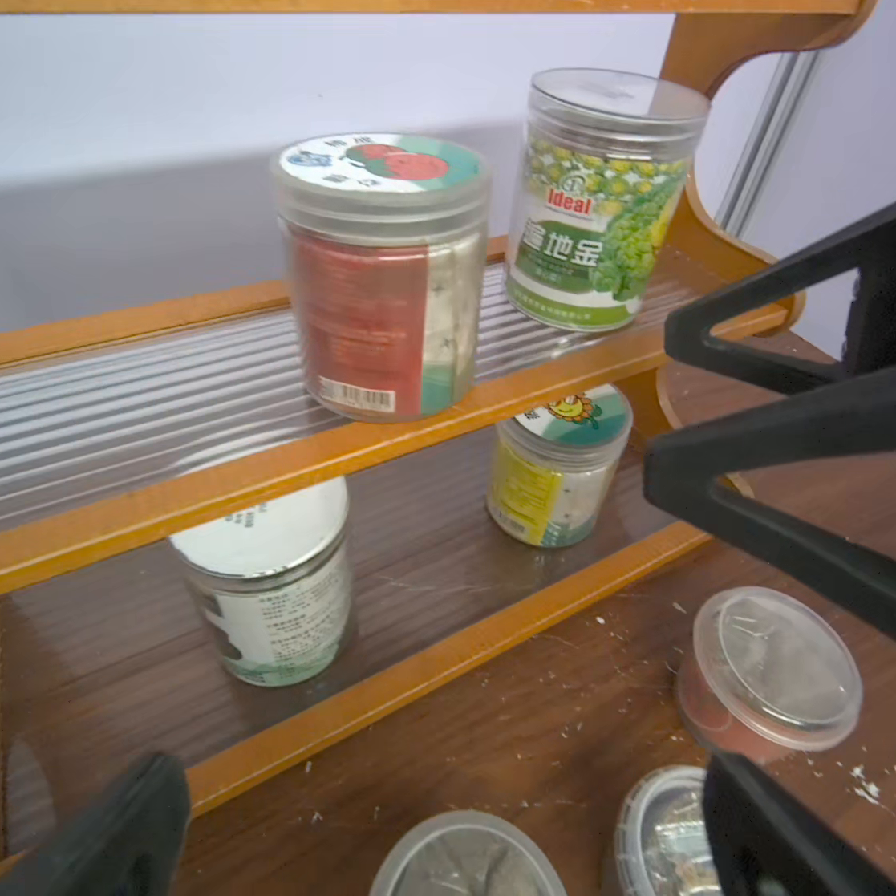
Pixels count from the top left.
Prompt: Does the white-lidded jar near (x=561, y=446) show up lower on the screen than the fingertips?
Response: No.

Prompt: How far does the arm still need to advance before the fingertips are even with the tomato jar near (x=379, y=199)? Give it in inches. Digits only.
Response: 5

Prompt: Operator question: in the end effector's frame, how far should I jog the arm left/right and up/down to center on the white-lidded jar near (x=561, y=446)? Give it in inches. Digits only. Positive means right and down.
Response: (3, 2)

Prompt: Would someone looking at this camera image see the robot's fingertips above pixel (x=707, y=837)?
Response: Yes.

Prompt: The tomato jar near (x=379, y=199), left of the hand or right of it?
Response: left

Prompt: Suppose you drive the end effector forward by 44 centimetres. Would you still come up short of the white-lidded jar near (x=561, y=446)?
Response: No.

